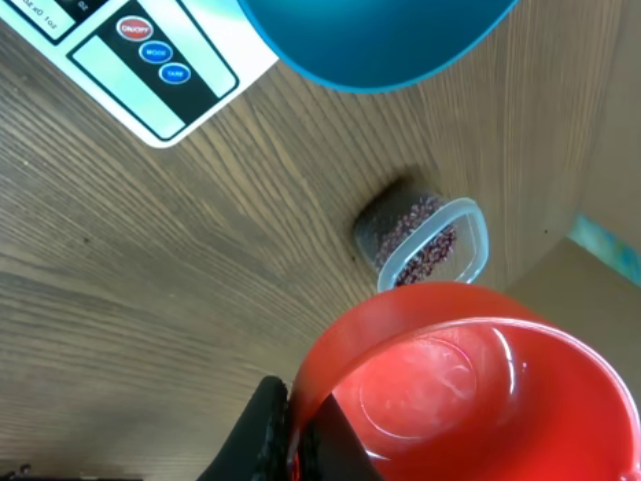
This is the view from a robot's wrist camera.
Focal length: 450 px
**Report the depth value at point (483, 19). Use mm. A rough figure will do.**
Roughly 206 millimeters.

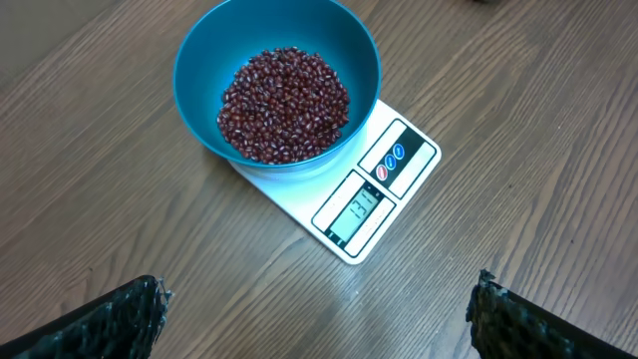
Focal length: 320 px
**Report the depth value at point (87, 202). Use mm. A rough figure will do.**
Roughly 333 millimeters.

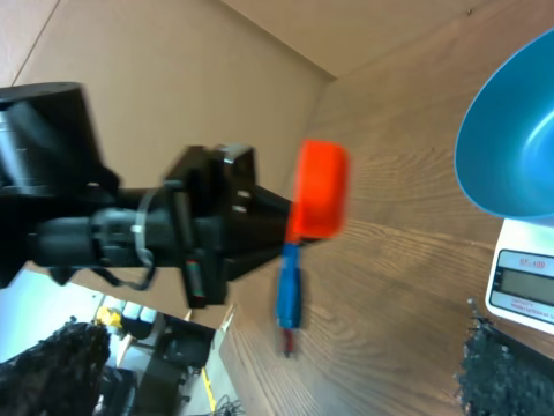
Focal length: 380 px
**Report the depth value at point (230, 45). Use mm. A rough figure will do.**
Roughly 911 millimeters.

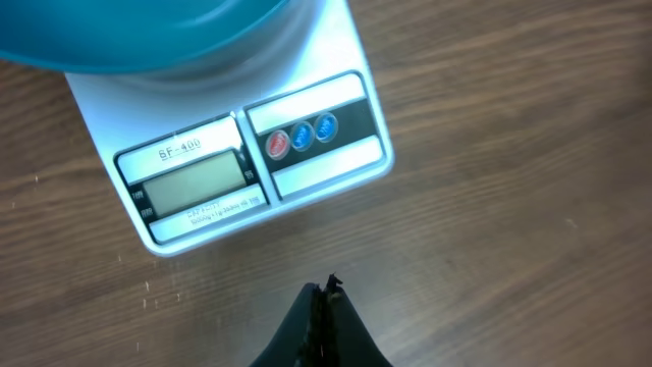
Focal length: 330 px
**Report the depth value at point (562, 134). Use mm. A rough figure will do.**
Roughly 227 millimeters.

